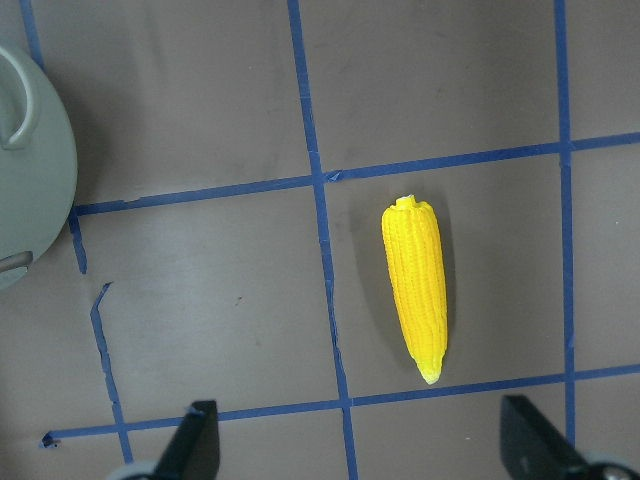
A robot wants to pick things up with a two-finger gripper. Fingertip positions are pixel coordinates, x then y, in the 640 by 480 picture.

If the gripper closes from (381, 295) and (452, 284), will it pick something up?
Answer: Yes

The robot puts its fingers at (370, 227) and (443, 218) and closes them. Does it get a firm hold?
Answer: No

